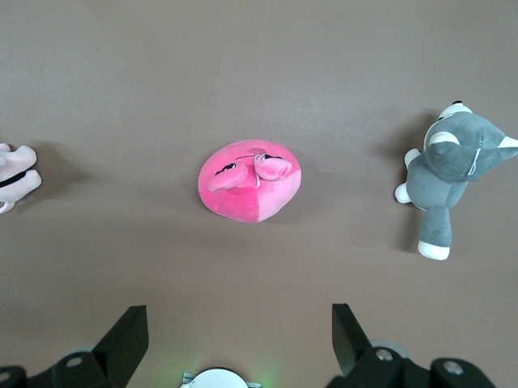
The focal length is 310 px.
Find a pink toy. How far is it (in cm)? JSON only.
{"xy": [248, 179], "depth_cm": 48.3}
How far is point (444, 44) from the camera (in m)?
0.606
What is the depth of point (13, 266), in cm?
69.3
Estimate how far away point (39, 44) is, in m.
0.620
